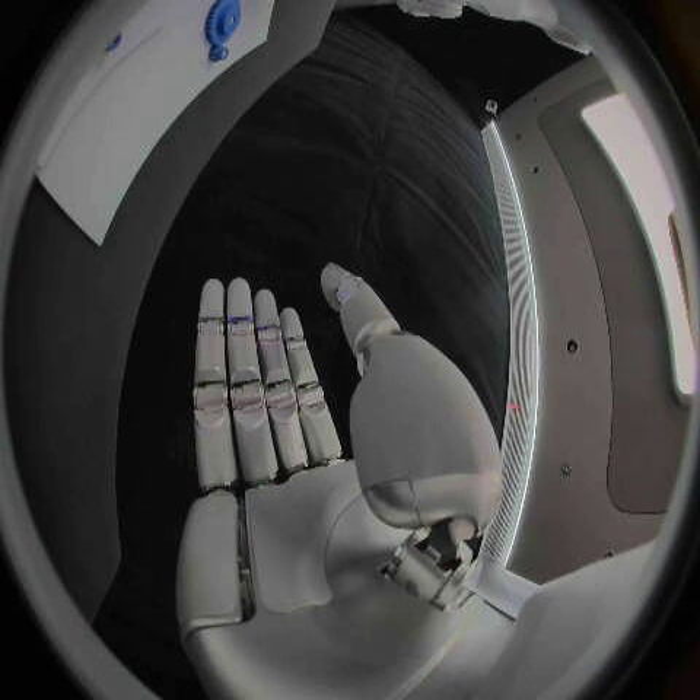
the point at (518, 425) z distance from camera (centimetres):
96.3
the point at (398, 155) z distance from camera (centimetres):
82.3
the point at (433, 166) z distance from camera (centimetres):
91.3
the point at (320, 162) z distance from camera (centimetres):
65.8
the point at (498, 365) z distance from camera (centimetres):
102.7
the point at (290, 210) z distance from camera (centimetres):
61.3
